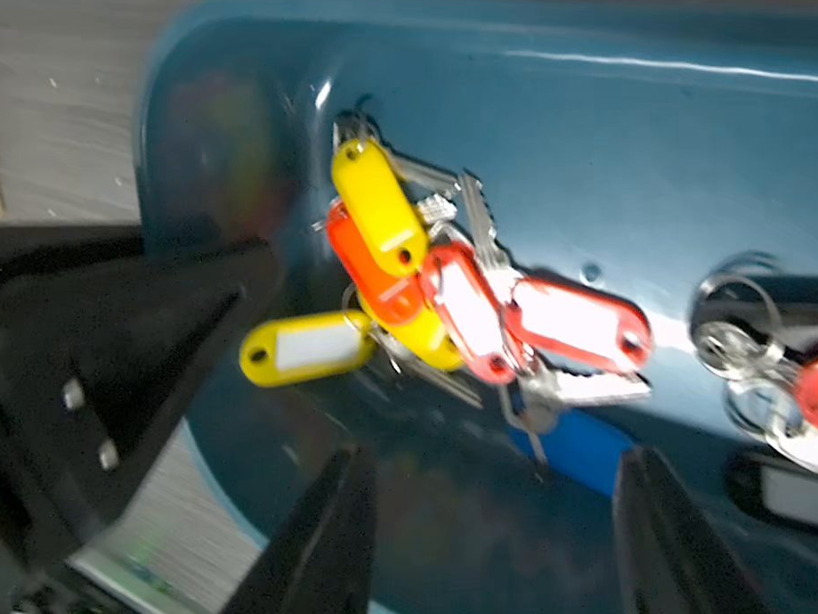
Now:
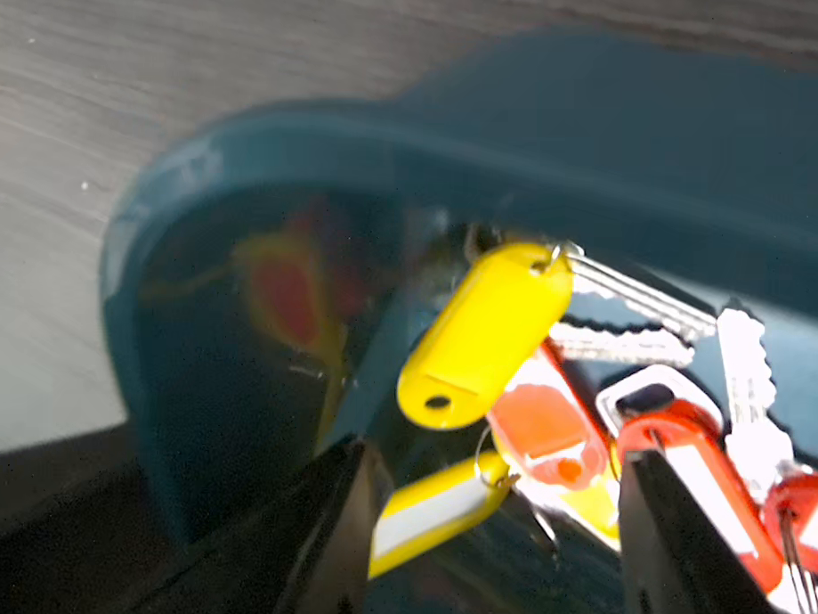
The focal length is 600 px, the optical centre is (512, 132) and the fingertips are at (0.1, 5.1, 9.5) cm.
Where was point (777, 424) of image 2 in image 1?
[499, 246]
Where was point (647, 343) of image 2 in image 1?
[432, 207]
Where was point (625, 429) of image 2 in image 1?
[425, 263]
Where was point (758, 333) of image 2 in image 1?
[479, 186]
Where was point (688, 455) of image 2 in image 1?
[454, 271]
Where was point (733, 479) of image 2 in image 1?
[485, 289]
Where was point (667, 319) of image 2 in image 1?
[438, 189]
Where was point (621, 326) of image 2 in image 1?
[418, 198]
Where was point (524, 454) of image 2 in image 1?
[375, 301]
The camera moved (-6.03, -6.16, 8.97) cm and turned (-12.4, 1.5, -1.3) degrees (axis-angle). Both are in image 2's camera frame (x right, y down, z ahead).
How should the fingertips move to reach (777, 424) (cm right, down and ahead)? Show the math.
Match in image 1: (499, 246)
Lens distortion: small
Without the rotation = (499, 246) rotated by (12.4, -1.5, 1.3) degrees = (482, 114)
Parallax in y = 114 − 424 = -310 px
Pixels from centre = 114 − 132 = -18 px
Depth = (focal length × move down − pixels from centre × move ahead) / parallax = (600 × (-6.16) − (-18) × 8.97) / (-310) = (-3696 − (-161.46)) / (-310) = -3534.54 / (-310) = 11.4 cm
Right of the camera ≈ 5.1 cm
Down from the camera ≈ 5.2 cm
Offset = (right, down, depth) − fingertips = (5.1, 5.2, 11.4) − (0.1, 5.1, 9.5) = (5.0, 0.1, 1.9) cm
Would the fingertips close on that exact spot? no
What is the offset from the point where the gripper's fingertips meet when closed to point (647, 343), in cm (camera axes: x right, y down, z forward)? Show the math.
Match in image 1: (432, 207)
Lens distortion: small
Without the rotation = (432, 207) rotated by (12.4, -1.5, 1.3) degrees = (416, 75)
Parallax in y = 75 − 343 = -268 px
Pixels from centre = 75 − 132 = -57 px
Depth = (focal length × move down − pixels from centre × move ahead) / parallax = (600 × (-6.16) − (-57) × 8.97) / (-268) = (-3696 − (-511.29)) / (-268) = -3184.71 / (-268) = 11.9 cm
Right of the camera ≈ 2.7 cm
Down from the camera ≈ 3.9 cm
Offset = (right, down, depth) − fingertips = (2.7, 3.9, 11.9) − (0.1, 5.1, 9.5) = (2.6, -1.2, 2.4) cm
Would the fingertips close on that exact spot? no
